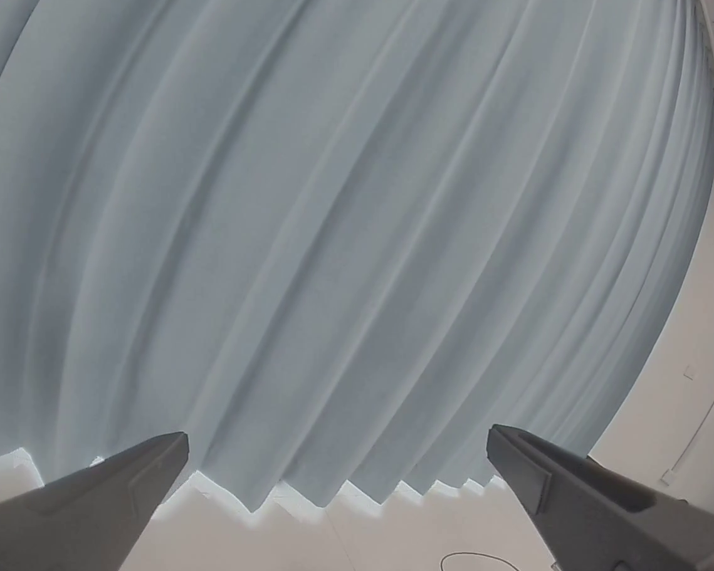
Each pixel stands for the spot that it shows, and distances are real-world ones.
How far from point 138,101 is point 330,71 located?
248 millimetres

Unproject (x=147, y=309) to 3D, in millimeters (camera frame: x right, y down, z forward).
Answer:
(-312, 38, 426)

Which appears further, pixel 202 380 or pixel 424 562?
pixel 424 562

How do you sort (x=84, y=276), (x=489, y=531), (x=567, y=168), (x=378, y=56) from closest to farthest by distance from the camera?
(x=84, y=276), (x=378, y=56), (x=567, y=168), (x=489, y=531)

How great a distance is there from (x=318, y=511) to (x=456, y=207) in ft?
2.56

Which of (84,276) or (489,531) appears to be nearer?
(84,276)

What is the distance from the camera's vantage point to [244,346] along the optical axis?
19.75 inches

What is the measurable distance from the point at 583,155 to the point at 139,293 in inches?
36.85

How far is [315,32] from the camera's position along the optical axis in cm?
37.7

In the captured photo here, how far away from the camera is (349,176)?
1.672ft

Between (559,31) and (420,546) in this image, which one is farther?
(420,546)

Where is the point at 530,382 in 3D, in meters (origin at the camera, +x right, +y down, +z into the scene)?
(0.551, 0.305, 0.949)

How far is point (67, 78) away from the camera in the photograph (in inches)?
9.22

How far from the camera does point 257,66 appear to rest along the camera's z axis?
38.6 cm

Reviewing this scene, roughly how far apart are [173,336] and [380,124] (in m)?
0.46

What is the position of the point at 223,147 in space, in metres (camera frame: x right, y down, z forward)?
(-0.182, -0.190, 0.402)

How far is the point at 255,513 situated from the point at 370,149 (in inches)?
31.07

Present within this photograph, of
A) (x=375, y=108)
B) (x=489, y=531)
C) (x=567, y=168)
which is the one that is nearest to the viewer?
(x=375, y=108)

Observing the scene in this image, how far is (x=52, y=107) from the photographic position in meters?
0.24

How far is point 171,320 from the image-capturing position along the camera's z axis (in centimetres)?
42.4

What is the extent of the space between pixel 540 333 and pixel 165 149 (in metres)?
0.94

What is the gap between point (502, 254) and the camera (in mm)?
692

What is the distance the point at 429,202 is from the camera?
19.43 inches
